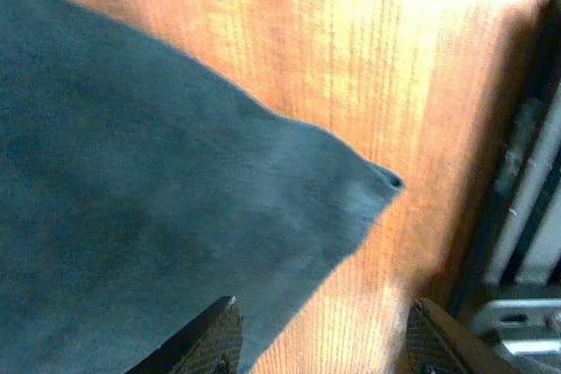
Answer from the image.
1. With depth held fixed, what translation aligns the gripper with the dark fabric seen at (x=157, y=200)?
63mm to the left and 6mm up
2. would 30mm of forward travel leave the gripper short of the dark fabric seen at (x=157, y=200)
yes
